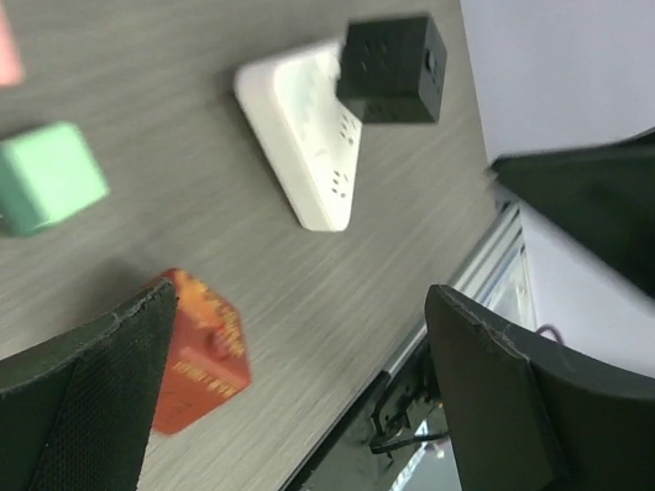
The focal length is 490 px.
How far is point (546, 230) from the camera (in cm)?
71.1
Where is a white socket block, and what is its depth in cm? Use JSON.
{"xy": [307, 134], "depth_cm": 31.3}
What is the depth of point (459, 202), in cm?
57.4
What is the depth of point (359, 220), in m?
0.43
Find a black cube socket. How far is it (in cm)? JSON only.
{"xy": [392, 76], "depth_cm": 31.8}
